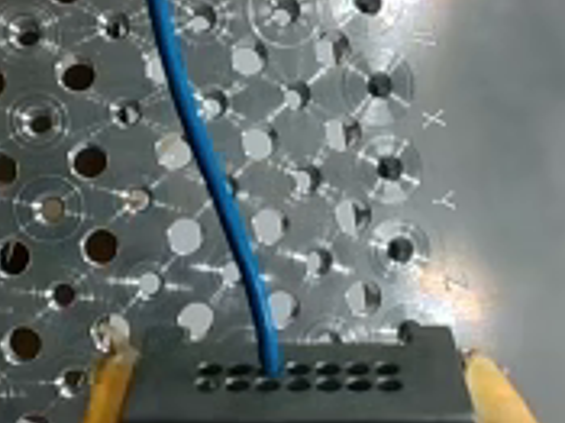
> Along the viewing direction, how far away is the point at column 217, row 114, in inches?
9.1 in
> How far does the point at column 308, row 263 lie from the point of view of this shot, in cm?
23.0 cm
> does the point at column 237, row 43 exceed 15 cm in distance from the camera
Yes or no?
Yes
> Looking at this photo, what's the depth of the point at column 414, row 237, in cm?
23.4 cm
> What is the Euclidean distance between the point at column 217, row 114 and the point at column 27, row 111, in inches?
1.7 in
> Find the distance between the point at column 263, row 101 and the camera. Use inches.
9.0 in
